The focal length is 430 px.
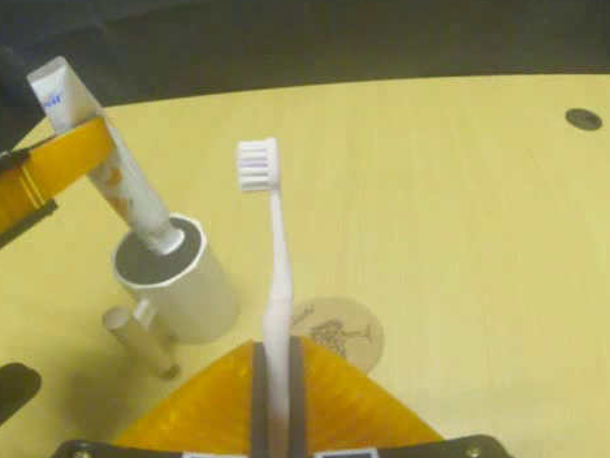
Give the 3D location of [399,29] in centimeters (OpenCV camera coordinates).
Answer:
(14.7, -32.8, 54.1)

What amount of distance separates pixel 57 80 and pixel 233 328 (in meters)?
0.255

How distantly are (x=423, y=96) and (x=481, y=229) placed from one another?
28.8 cm

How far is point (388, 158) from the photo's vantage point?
0.478 meters

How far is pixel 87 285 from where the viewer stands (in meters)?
0.390

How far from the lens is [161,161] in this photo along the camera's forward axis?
540 millimetres

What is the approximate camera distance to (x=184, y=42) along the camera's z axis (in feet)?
2.047

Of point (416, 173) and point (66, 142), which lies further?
point (416, 173)

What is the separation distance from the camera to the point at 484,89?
556 mm

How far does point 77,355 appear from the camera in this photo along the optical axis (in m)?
0.328

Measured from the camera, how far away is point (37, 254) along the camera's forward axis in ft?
1.409

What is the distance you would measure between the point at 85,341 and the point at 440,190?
15.51 inches

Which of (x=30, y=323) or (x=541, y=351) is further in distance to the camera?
(x=30, y=323)

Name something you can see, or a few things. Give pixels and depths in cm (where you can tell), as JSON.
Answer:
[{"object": "round coaster", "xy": [341, 329], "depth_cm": 32.7}, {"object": "white cup", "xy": [182, 289], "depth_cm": 27.4}, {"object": "light wooden table", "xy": [548, 276], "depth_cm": 32.6}, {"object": "toothpaste tube", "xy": [61, 98], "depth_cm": 18.2}, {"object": "pale toothbrush", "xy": [275, 250]}, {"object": "short pale cylinder", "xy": [138, 336], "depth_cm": 24.9}]

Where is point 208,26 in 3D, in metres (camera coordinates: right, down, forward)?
(-0.155, -0.371, 0.594)

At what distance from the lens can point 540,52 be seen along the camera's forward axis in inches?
20.32

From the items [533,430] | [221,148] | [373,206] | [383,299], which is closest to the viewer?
[533,430]

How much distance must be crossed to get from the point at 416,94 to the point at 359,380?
0.555m
